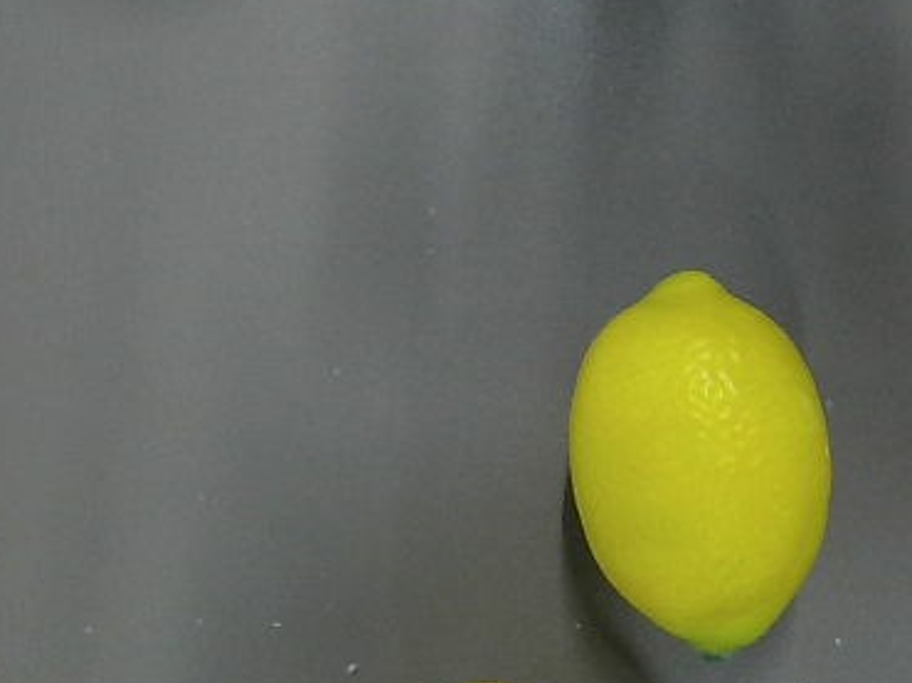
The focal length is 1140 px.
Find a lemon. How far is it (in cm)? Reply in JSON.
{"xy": [701, 435], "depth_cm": 26.3}
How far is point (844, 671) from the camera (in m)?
0.311
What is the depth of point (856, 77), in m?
0.335
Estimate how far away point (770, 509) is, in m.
0.262
